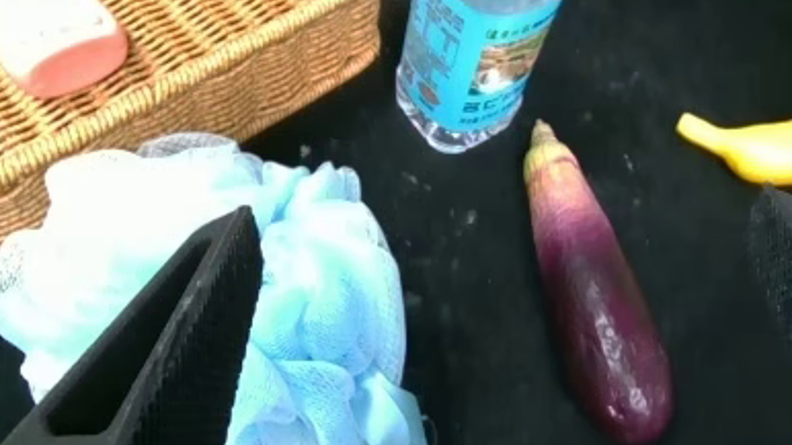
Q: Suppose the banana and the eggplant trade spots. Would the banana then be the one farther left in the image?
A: yes
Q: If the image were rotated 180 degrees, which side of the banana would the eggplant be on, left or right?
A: right
